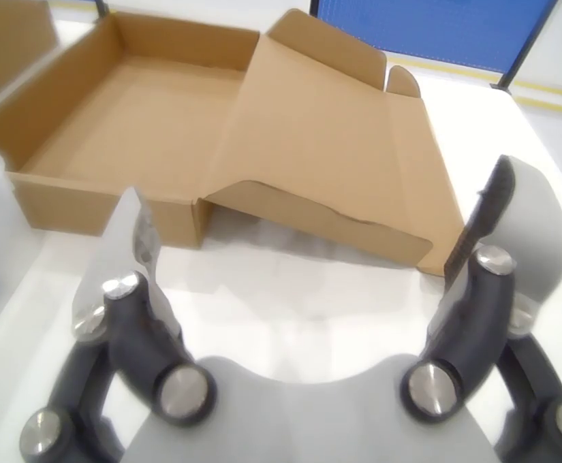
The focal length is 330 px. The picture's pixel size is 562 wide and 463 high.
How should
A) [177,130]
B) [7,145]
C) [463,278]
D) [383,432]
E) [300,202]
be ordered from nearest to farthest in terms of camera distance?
1. [383,432]
2. [463,278]
3. [300,202]
4. [7,145]
5. [177,130]

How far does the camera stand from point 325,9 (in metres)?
1.93

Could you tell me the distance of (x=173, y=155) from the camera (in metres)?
0.37

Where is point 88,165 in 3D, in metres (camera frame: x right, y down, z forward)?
(-0.204, -0.070, 0.357)

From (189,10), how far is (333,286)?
247.7 centimetres

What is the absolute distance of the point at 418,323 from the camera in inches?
11.15

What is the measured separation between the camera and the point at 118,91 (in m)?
0.43

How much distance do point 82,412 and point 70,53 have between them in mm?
436

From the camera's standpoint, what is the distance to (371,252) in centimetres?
29.2

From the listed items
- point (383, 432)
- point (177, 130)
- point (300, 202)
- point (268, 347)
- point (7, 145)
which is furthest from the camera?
point (177, 130)

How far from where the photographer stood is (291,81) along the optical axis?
1.260 feet

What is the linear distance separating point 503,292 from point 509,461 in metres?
0.03

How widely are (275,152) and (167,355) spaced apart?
0.25 meters

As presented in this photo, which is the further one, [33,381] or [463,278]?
[33,381]

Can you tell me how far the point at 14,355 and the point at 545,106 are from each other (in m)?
3.09

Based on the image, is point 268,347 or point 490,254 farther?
point 268,347

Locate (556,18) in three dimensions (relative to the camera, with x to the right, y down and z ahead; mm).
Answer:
(1861, -1408, 1750)

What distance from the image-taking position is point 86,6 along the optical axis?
2184 millimetres

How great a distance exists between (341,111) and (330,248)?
0.18m

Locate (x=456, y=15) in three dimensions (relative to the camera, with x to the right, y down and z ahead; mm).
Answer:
(1158, -1420, 1833)

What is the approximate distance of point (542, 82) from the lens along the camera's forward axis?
214.2 centimetres

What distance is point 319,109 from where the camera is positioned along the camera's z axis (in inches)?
14.64

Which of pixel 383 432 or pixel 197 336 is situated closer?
pixel 383 432
